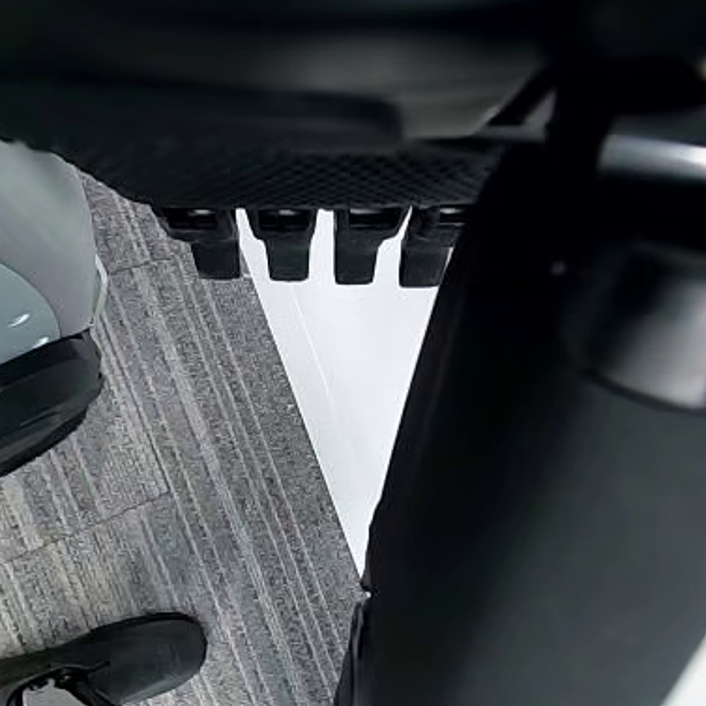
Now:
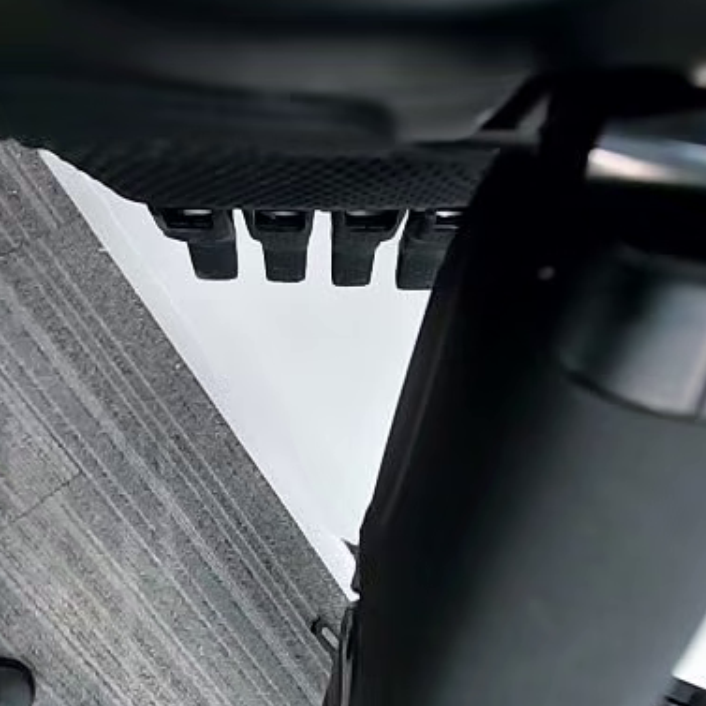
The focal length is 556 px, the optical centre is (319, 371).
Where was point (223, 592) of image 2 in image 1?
[280, 668]
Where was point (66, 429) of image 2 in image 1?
[168, 443]
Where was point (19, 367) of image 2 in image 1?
[140, 371]
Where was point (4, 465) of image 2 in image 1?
[98, 465]
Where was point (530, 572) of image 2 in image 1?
on the gripper
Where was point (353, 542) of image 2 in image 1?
hidden
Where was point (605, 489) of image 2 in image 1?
on the gripper
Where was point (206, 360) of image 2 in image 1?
[328, 404]
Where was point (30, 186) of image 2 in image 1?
hidden
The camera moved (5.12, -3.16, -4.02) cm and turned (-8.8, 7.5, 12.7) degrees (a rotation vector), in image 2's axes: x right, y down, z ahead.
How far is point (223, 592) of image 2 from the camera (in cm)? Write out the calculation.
Same point in image 1: (280, 668)
Lens distortion: small
With the camera's turn undone = (280, 668) rotated by (8.8, -7.5, -12.7) degrees = (265, 578)
Shift in x = 265 − 223 = 42 px
Pixels from centre = 265 − 319 = -54 px
Depth = (focal length × move right − pixels from centre × move ahead) / shift = (556 × 5.12 − (-54) × (-4.02)) / 42 = (2846.72 − 217.08) / 42 = 2629.64 / 42 = 62.6 cm
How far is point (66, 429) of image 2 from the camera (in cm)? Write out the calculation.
Same point in image 1: (168, 443)
Lens distortion: small
With the camera's turn undone = (168, 443) rotated by (8.8, -7.5, -12.7) degrees = (101, 400)
Shift in x = 101 − 66 = 35 px
Pixels from centre = 101 − 319 = -218 px
Depth = (focal length × move right − pixels from centre × move ahead) / shift = (556 × 5.12 − (-218) × (-4.02)) / 35 = (2846.72 − 876.36) / 35 = 1970.36 / 35 = 56.3 cm
